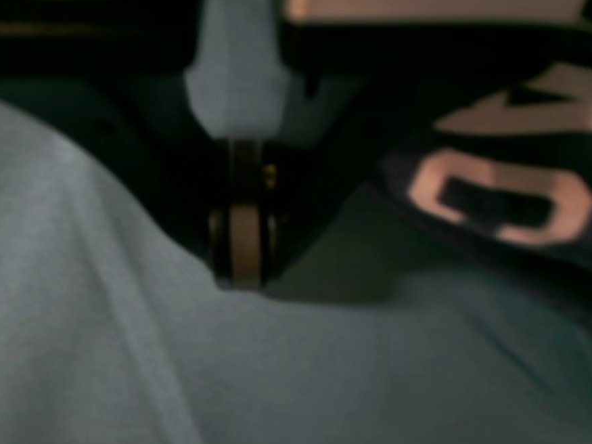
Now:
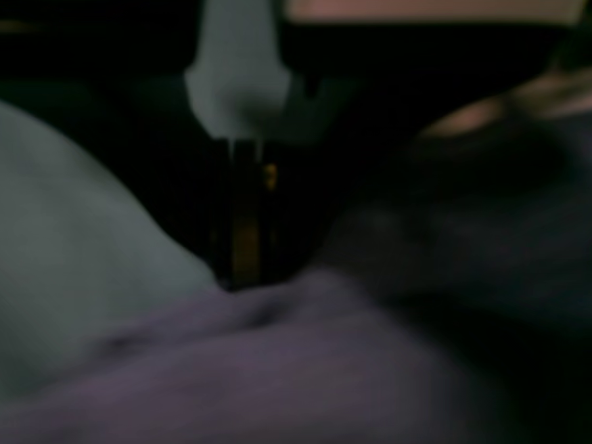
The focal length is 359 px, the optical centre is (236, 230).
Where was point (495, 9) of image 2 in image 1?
on the gripper
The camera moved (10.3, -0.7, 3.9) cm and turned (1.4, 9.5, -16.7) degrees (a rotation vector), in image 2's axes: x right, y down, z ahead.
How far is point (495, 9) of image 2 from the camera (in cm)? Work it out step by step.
In image 1: it moves with the camera, so can't triangulate
Depth by eye ≈ 3.9 cm
